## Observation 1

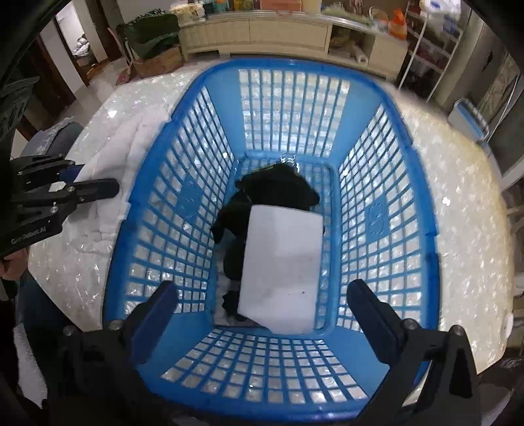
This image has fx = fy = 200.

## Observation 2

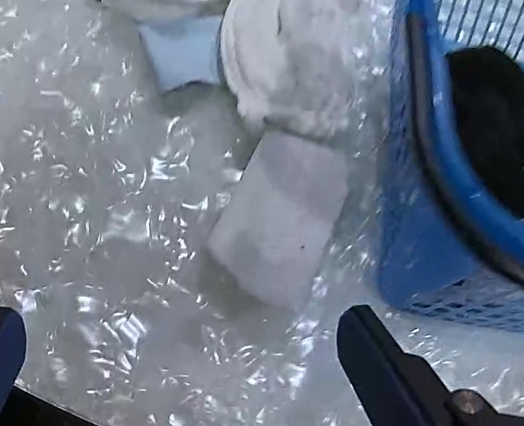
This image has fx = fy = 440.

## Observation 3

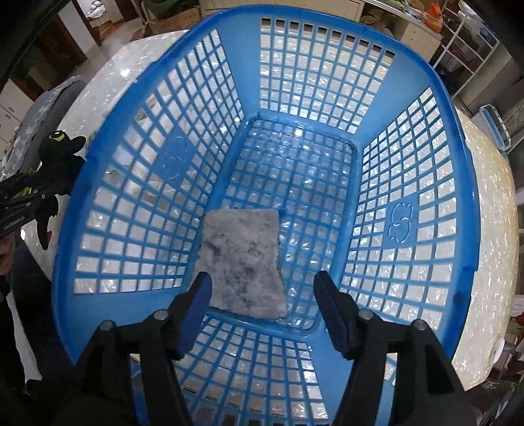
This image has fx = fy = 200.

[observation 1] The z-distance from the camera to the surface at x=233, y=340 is 16.3 cm.
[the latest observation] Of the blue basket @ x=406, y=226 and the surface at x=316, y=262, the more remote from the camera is the surface at x=316, y=262.
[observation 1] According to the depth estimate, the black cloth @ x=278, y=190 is 18.2 cm from the camera.
